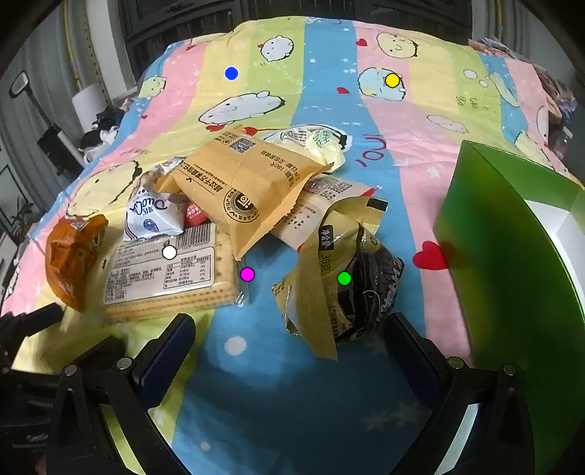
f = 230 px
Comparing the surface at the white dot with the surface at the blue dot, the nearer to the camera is the surface at the white dot.
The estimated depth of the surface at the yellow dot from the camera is 34.3 cm.
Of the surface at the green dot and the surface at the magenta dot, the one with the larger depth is the surface at the magenta dot.
